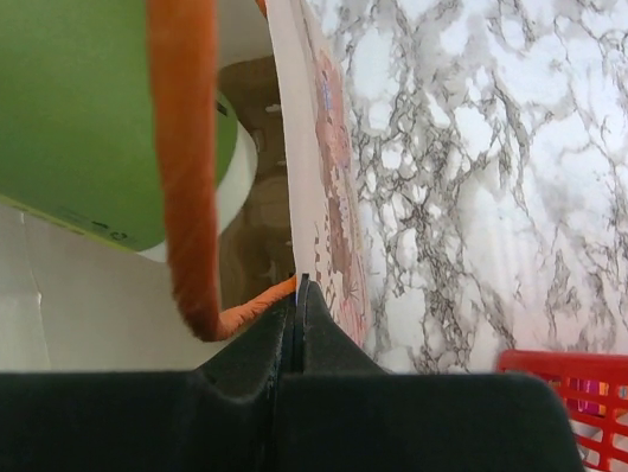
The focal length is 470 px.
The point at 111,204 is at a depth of 12.9 centimeters.
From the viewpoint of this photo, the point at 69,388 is 3.4 centimeters away.
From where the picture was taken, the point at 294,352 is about 9.2 centimeters away.
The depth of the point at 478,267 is 47.1 centimeters.
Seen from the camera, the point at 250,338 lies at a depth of 9.6 centimeters.
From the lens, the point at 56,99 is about 10.4 centimeters away.
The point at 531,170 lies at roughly 49.4 centimeters from the camera.
